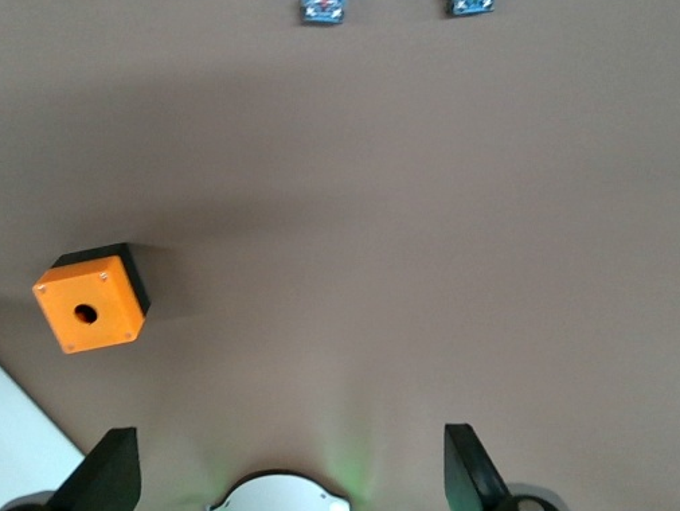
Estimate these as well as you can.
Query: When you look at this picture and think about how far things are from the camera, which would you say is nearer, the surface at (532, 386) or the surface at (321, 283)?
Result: the surface at (321, 283)
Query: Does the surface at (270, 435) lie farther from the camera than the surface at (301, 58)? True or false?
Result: true
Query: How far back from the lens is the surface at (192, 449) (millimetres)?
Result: ~642 mm
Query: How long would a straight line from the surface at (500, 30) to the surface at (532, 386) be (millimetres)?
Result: ~414 mm
